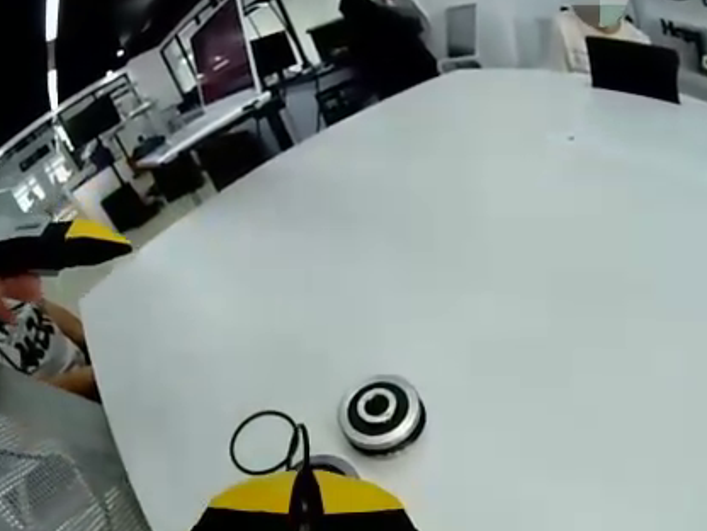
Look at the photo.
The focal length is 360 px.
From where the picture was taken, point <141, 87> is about 420 cm away.
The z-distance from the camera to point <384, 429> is 16 cm.
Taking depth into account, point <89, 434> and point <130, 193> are 349 cm apart.
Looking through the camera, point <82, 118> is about 247 cm away.
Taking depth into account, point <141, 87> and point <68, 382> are 532 cm apart.
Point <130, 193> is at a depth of 297 cm.
